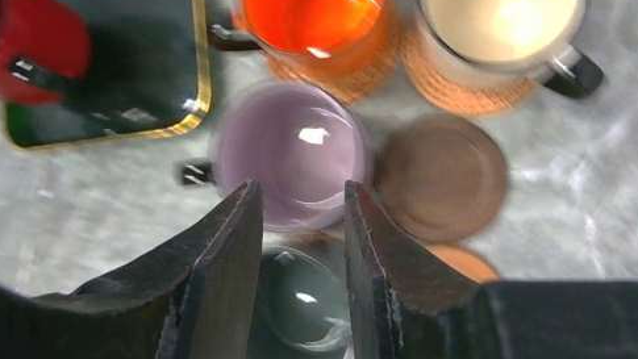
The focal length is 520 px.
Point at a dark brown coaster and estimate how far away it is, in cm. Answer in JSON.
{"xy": [440, 178], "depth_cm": 36.4}
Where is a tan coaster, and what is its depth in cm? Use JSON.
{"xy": [461, 101], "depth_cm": 36.7}
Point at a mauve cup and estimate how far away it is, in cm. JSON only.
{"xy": [288, 138], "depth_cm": 38.2}
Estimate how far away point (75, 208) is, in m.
0.423
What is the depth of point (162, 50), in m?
0.418
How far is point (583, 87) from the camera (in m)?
0.283
